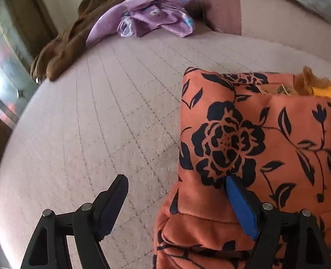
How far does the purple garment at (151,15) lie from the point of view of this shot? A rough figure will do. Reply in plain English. 0.25 metres from the camera.
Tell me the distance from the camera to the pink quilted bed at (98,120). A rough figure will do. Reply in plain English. Roughly 0.19 metres from the viewpoint.
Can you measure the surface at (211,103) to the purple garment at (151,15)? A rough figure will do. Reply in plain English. Looks like 0.27 metres.
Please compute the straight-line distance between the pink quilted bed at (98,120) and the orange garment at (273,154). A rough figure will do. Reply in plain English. Around 0.20 metres, point to point.
